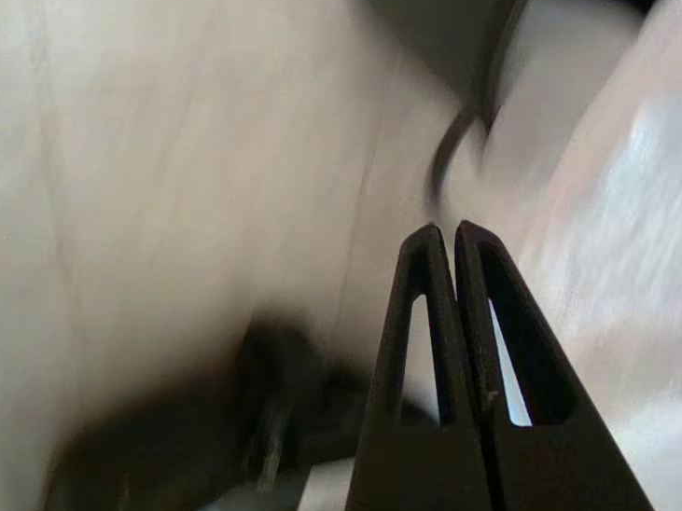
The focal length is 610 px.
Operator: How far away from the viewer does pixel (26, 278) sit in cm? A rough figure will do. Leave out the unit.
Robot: 59
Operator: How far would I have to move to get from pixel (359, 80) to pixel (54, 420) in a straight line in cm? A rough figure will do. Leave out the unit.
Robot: 49
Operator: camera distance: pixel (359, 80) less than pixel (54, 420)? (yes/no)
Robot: Yes.
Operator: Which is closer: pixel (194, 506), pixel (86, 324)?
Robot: pixel (194, 506)
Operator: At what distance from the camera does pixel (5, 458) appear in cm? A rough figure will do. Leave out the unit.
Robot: 69
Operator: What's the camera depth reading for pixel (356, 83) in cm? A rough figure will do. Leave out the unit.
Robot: 59
